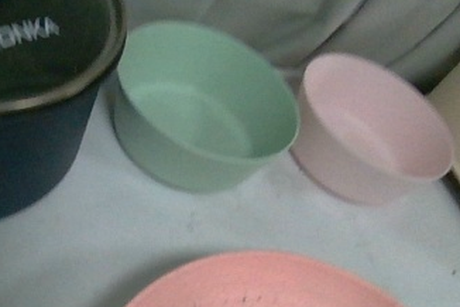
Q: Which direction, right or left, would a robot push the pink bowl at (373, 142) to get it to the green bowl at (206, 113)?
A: left
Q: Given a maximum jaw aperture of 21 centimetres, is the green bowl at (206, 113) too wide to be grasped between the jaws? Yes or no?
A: no
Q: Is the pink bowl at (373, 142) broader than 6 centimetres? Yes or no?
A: yes
